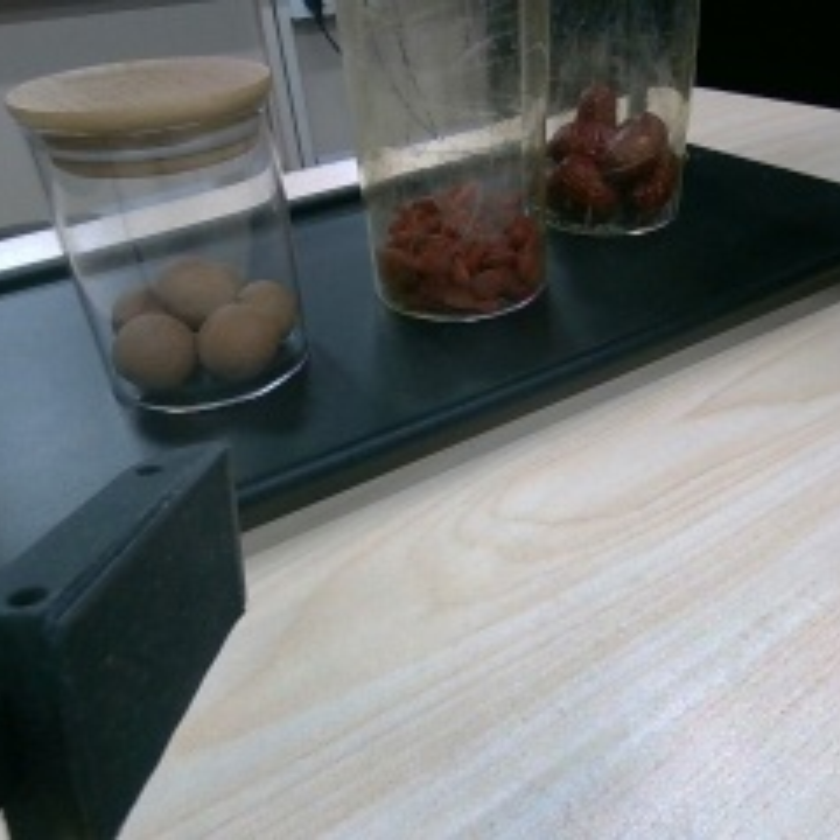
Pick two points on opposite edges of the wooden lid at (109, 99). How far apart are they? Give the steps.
Real span ≈ 6.1 cm
Opposite edges: (12, 110), (266, 82)
Span in the image = sqrt((266 - 12)^2 + (110 - 82)^2) = 256 px
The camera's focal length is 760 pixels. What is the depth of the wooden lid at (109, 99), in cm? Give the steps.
Distance from the camera = focal length * real span / span in the image = 760 * 6.1 / 256 = 18.1 cm
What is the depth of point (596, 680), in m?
0.153
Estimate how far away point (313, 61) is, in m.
1.562
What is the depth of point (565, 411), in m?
0.233
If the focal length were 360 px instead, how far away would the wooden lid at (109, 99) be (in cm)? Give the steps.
Distance from the camera = focal length * real span / span in the image = 360 * 6.1 / 256 = 8.6 cm
